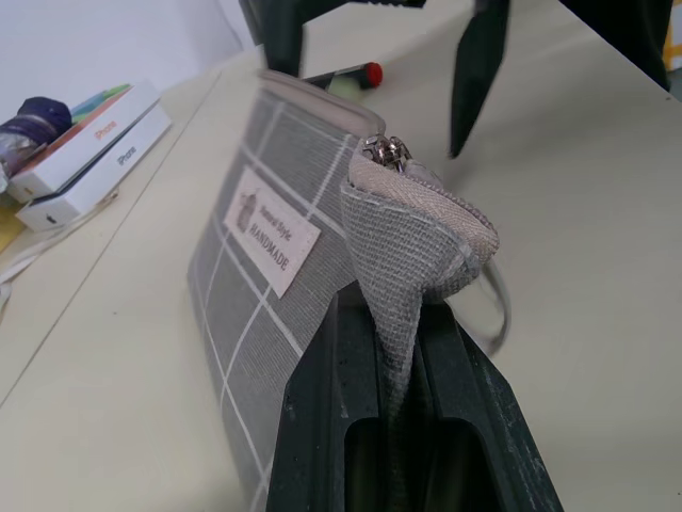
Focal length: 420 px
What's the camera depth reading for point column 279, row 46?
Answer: About 6.3 inches
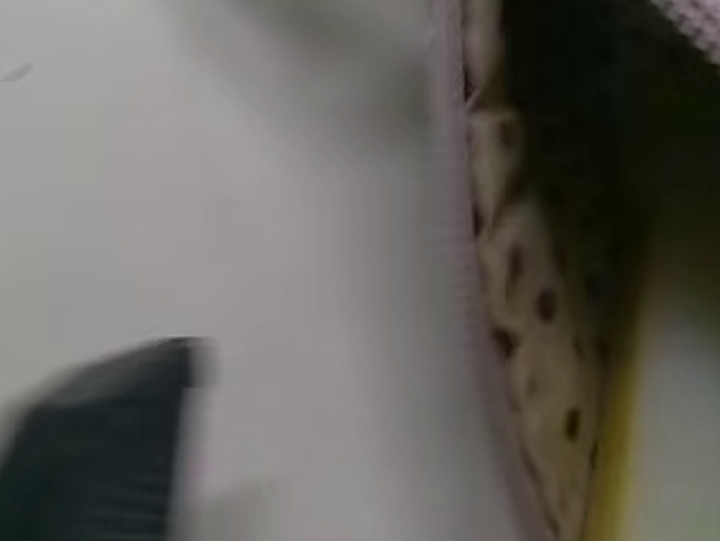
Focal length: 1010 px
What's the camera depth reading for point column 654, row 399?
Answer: About 3.7 inches
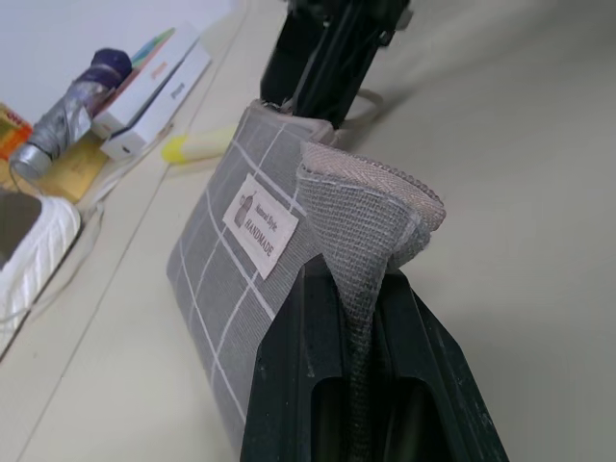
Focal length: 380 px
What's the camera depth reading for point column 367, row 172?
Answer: About 2.8 inches
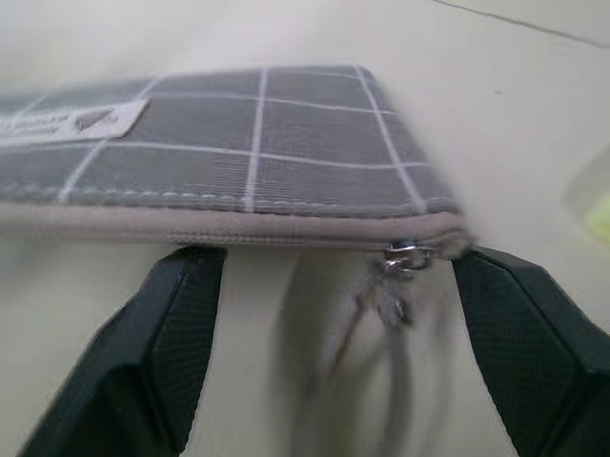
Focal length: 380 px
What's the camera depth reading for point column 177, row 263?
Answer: About 2.9 inches
